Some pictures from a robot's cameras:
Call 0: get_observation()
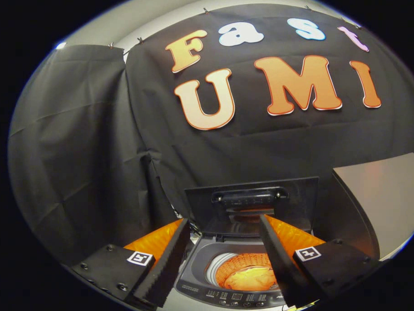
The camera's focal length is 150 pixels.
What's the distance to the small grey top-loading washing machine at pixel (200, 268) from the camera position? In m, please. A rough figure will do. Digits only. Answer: 0.36
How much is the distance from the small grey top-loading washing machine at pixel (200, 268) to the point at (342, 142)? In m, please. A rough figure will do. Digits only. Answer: 0.87
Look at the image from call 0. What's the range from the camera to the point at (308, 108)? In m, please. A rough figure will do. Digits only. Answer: 0.54
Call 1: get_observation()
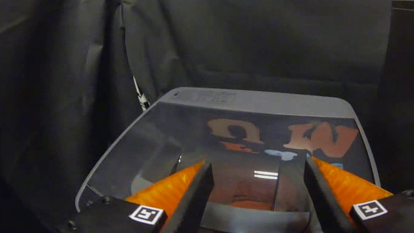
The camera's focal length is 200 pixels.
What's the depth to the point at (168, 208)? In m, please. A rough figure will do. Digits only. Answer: 0.10
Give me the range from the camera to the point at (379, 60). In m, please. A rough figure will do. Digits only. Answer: 0.38
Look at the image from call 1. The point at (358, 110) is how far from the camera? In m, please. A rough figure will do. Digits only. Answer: 0.50
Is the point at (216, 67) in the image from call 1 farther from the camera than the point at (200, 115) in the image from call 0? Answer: no
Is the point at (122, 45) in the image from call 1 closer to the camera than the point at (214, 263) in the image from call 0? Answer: no
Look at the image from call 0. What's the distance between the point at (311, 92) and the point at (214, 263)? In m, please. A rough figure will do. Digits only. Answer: 0.92
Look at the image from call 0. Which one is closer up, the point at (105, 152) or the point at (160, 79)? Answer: point at (105, 152)
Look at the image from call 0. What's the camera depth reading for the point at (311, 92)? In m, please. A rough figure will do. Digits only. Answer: 0.50
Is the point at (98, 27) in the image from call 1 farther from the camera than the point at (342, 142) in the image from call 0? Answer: yes
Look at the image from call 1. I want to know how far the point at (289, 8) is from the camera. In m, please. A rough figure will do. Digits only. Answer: 0.44
